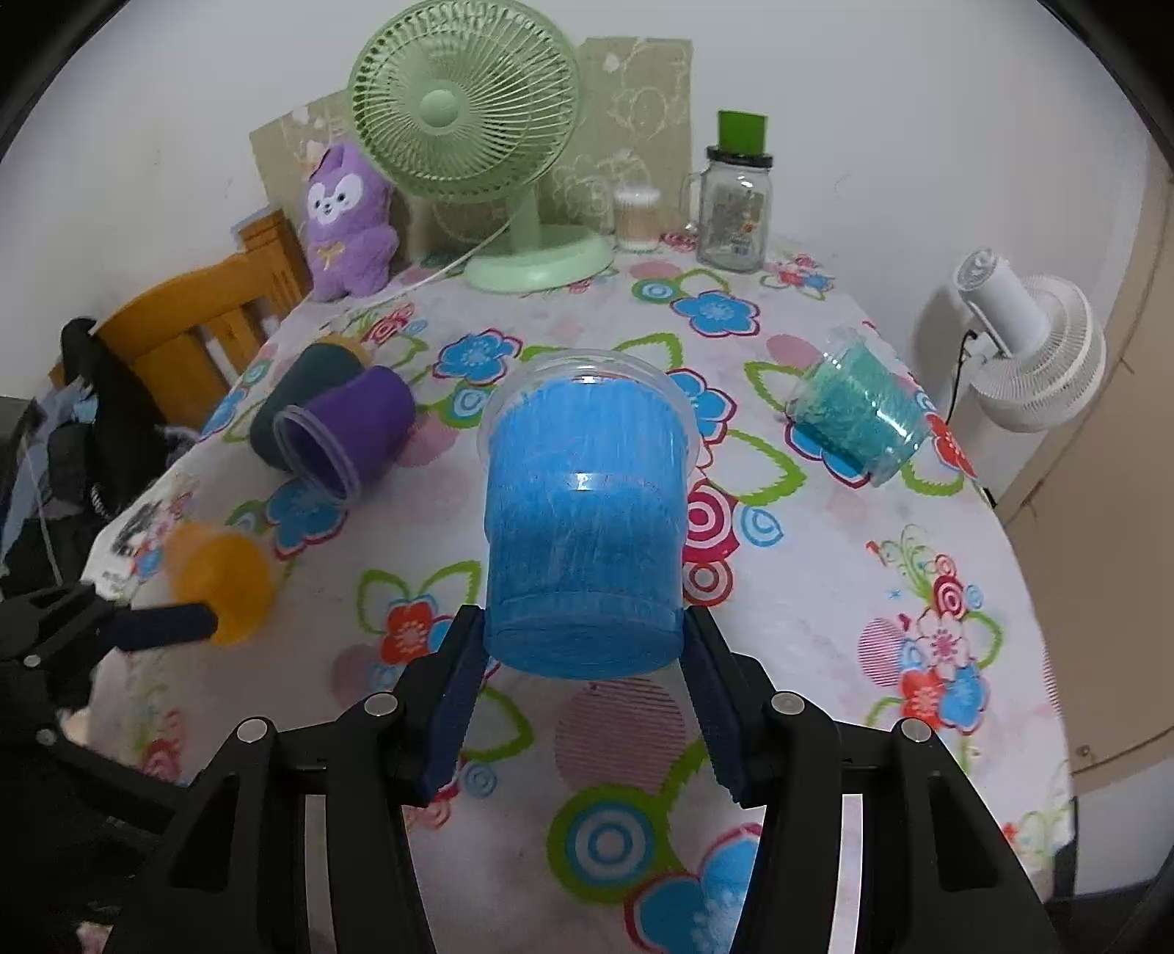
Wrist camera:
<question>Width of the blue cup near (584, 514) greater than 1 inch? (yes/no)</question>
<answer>Yes.</answer>
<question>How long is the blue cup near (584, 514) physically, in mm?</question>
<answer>Approx. 99 millimetres.</answer>
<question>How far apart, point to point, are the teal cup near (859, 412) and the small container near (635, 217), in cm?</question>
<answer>Approx. 37.1 centimetres.</answer>
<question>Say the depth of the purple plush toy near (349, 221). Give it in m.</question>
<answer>Approx. 0.416 metres.</answer>
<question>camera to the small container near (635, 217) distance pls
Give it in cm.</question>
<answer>Approx. 45.0 centimetres.</answer>
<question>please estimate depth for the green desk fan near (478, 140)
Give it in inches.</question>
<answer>Approx. 10.8 inches.</answer>
